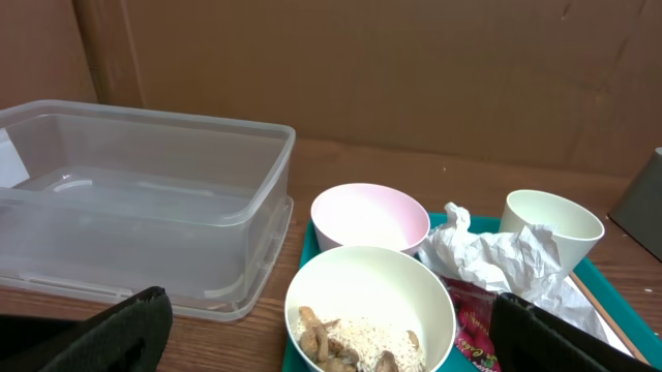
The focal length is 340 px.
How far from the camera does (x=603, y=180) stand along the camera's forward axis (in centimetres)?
56.2

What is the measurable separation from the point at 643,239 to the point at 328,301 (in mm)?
410

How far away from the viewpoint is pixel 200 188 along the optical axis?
430 millimetres

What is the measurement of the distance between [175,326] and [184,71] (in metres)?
0.472

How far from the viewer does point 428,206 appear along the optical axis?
0.453 metres

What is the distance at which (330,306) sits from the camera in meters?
0.274

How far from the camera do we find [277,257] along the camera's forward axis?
1.135 ft

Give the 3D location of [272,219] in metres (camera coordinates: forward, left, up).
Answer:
(0.341, 0.060, -0.033)

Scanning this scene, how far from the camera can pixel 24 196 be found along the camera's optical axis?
23.6 centimetres

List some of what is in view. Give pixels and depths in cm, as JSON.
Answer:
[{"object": "cardboard wall", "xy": [413, 73], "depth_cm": 54.6}]

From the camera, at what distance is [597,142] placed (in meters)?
0.567

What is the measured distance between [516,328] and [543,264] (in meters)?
0.179

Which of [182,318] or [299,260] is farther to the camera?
[299,260]

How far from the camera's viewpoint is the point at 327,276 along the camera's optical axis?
27.8 centimetres

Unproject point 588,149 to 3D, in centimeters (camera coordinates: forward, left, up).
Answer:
(57.6, -44.3, 6.5)

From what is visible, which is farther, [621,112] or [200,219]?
[621,112]

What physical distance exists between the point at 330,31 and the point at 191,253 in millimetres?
420
